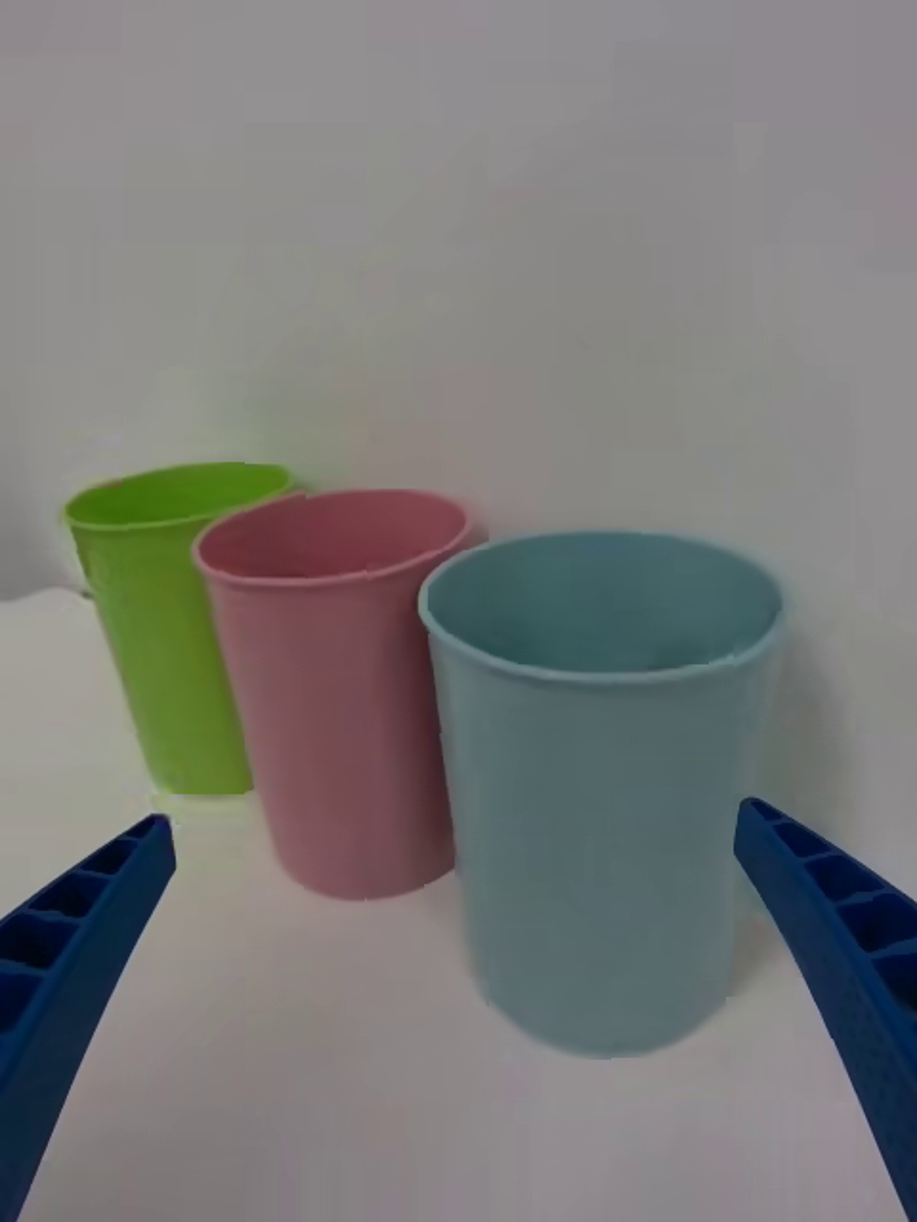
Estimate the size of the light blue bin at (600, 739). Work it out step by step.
Real size ≈ 26.2 cm
Opposite edges: (601, 533), (601, 1054)
Apparent size = 1054 − 533 = 521 px
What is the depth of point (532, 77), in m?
0.37
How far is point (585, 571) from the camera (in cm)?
40.8
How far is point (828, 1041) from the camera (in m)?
0.37
